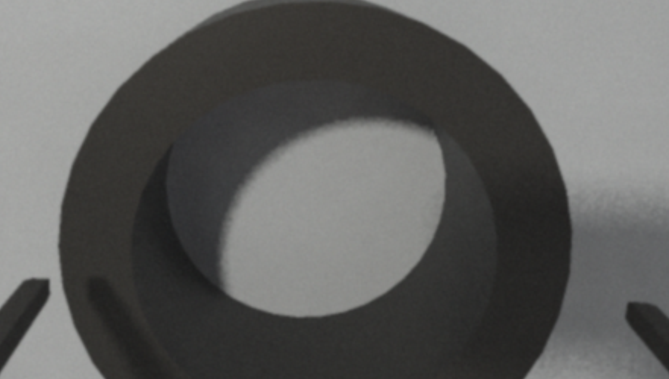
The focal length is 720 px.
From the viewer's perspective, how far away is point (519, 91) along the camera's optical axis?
19.3 centimetres

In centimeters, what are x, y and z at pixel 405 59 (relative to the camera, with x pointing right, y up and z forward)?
(1.4, 2.5, 14.0)

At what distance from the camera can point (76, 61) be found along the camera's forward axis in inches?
7.15

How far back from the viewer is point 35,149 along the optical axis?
18.8 cm

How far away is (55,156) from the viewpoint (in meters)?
0.189

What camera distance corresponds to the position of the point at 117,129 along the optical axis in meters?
0.140

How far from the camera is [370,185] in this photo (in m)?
0.198

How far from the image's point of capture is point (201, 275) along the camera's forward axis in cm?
20.0

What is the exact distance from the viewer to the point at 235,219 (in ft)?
0.650

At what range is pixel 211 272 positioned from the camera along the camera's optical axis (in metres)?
0.203
